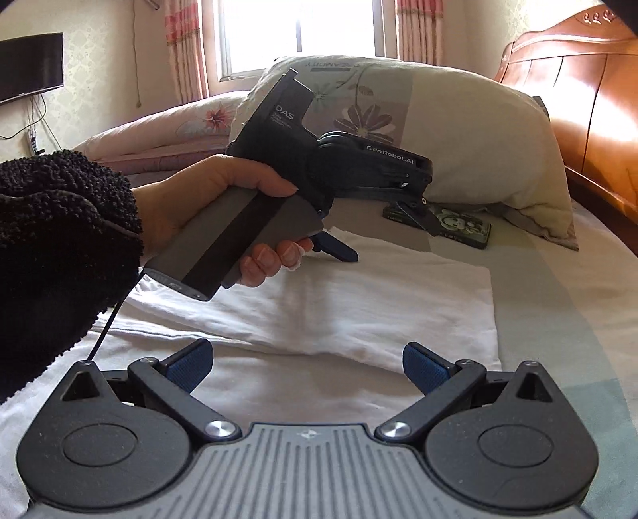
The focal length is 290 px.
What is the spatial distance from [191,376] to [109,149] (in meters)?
1.105

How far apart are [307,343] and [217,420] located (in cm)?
16.0

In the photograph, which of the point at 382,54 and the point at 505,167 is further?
the point at 382,54

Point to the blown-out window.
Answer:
(297, 36)

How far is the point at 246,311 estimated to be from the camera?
25.6cm

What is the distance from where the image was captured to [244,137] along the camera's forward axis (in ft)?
0.604

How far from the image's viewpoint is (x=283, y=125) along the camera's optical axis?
0.182m

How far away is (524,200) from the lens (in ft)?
1.189

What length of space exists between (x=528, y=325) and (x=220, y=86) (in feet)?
9.132

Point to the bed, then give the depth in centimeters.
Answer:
(558,319), 21.7 centimeters

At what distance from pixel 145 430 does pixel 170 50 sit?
9.840ft

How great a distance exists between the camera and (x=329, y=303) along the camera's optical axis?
25.6 centimetres

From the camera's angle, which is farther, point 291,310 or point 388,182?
point 291,310

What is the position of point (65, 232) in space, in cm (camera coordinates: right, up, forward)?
(-11.7, 2.1, 10.7)

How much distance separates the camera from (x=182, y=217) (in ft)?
0.598

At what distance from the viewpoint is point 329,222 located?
413 mm

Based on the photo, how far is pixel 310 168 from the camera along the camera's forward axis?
0.202 meters

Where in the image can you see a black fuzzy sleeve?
(60,248)

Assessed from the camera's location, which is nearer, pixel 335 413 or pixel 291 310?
pixel 335 413

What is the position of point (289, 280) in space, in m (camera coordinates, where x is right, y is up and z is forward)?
(-0.019, -0.005, 0.291)
